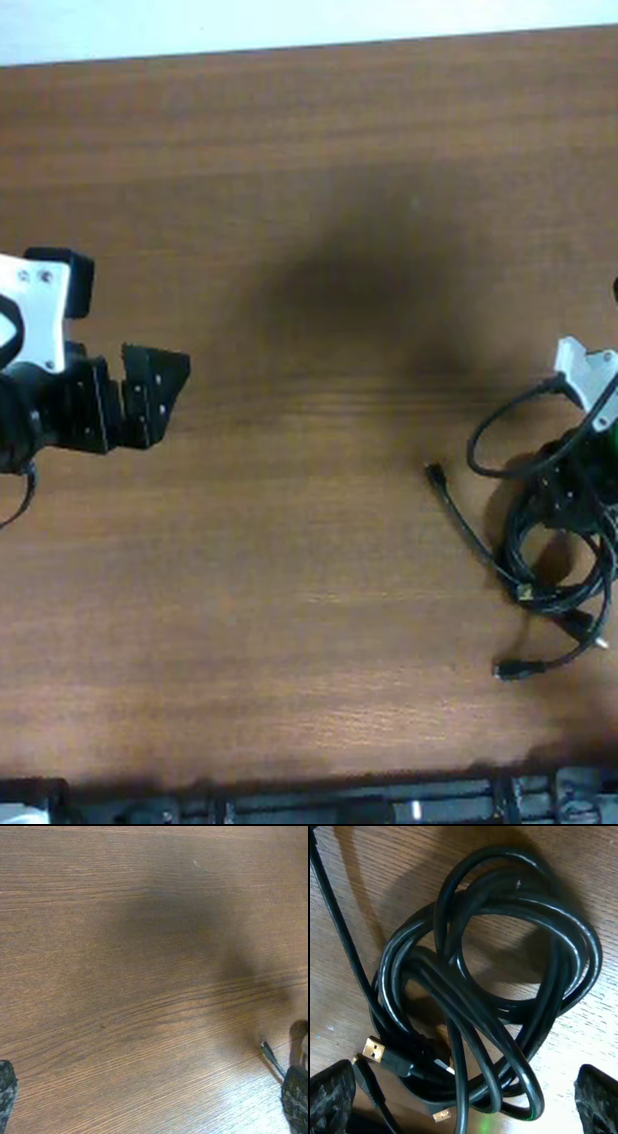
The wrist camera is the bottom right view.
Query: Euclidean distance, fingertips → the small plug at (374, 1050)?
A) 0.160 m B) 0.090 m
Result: B
